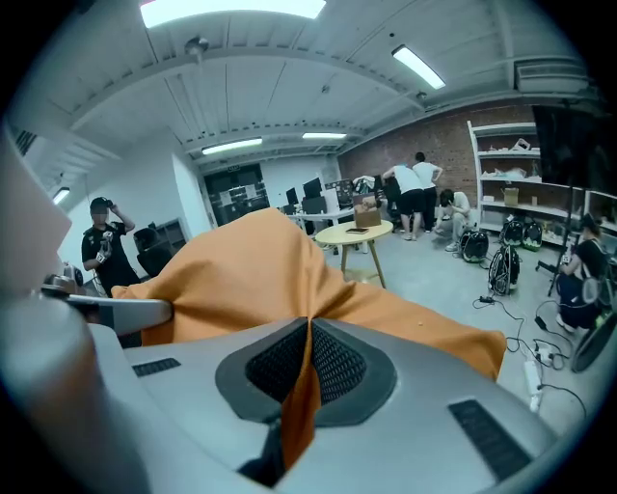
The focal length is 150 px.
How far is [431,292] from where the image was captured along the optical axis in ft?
3.624

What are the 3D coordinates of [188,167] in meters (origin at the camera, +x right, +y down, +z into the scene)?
(-2.543, -1.655, 2.272)

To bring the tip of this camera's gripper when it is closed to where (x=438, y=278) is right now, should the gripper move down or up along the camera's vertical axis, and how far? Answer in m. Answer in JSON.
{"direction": "down", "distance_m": 0.280}

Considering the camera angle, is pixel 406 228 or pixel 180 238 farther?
pixel 406 228

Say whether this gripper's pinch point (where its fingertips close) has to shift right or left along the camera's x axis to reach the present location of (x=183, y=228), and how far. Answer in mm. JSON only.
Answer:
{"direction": "left", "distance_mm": 1859}

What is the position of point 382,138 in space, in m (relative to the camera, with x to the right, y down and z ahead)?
(1.989, -3.022, 3.262)

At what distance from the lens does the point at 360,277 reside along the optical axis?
1175mm

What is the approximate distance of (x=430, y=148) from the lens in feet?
7.613

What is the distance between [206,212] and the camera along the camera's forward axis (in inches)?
122.58

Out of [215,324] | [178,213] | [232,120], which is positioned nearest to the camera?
[215,324]

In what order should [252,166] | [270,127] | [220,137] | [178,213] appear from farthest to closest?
[252,166] > [270,127] > [220,137] > [178,213]

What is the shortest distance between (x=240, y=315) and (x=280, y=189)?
4817 millimetres

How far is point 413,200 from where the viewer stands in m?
2.116

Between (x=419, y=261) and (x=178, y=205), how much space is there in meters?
3.449

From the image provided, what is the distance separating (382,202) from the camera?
2974 millimetres

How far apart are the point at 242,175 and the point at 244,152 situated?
2.708ft

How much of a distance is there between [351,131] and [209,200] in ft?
15.083

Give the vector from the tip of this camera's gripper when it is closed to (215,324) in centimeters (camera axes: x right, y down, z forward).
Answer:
(-7.8, 1.6, 0.0)

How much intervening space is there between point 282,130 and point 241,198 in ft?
7.838

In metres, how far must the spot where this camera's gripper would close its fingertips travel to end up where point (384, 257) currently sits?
2.133

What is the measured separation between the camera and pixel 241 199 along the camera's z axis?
4.197m

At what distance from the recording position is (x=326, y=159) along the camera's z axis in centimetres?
476.4

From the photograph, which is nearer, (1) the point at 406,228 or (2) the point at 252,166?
(1) the point at 406,228

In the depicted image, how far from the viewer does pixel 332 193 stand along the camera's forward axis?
5.876ft

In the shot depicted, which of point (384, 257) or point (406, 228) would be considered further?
point (406, 228)

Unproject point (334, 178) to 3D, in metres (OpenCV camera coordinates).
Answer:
(0.850, -2.521, 4.997)

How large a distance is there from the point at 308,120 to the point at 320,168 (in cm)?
210.0
